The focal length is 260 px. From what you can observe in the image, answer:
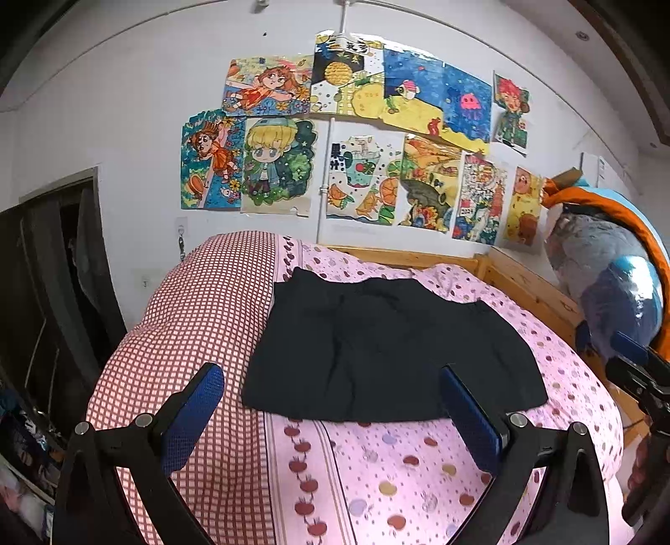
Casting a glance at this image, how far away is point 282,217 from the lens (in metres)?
0.888

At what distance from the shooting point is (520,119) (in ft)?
2.417

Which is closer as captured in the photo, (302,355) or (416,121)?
(302,355)

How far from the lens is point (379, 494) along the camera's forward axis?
206mm

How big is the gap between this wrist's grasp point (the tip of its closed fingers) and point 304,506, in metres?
0.184

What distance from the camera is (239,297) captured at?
42.0 centimetres

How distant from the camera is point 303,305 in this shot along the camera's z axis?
0.399m

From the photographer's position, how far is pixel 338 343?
35.2 centimetres

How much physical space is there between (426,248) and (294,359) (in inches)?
33.44

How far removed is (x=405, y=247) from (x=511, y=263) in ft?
1.501

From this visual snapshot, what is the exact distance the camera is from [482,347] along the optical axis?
0.389m

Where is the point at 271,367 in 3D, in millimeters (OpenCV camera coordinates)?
(-74, 93, 308)

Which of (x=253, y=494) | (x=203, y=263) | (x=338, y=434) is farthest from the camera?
(x=203, y=263)

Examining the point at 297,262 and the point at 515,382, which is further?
the point at 297,262

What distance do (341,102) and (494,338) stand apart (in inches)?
32.73

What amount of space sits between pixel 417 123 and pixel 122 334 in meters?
1.684

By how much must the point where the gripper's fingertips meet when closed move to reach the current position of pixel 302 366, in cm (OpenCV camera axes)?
(-3.6, 5.8, 18.5)

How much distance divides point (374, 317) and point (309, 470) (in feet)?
0.798

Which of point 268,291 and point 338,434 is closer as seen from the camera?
point 338,434

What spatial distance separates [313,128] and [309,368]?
2.576ft

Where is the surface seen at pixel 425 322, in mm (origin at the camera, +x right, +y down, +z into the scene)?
(152, 48, 394)

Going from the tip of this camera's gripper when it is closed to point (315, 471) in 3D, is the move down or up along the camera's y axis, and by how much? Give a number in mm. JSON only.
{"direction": "down", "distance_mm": 154}

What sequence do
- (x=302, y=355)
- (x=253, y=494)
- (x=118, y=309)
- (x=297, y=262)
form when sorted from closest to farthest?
(x=253, y=494) → (x=302, y=355) → (x=297, y=262) → (x=118, y=309)

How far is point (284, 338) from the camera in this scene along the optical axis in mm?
340

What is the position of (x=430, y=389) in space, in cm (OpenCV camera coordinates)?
(13.4, 13.0, 31.1)

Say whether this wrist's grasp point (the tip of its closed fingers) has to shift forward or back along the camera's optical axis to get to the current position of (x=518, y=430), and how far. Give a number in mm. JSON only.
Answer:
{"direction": "back", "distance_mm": 75}

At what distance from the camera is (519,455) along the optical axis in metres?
0.046
